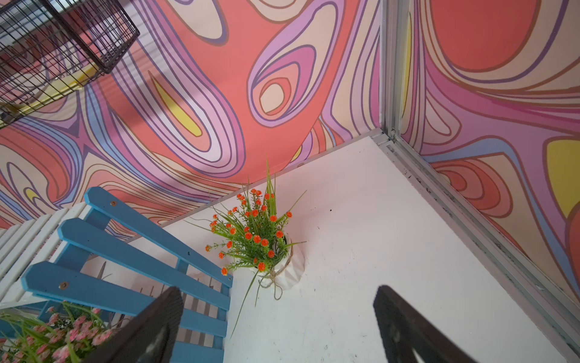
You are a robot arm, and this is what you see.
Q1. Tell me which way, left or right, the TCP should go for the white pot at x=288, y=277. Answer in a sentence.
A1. Relative to the end effector, the white pot at x=288, y=277 falls on the right.

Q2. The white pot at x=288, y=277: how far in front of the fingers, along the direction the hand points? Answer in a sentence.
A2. The forward distance from the fingertips along the approach axis to the white pot at x=288, y=277 is 18.0 cm.

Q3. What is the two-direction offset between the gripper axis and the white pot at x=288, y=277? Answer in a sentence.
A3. To line the gripper up with the white pot at x=288, y=277 in its own frame, it should move 1.3 cm to the right and 20.6 cm down.

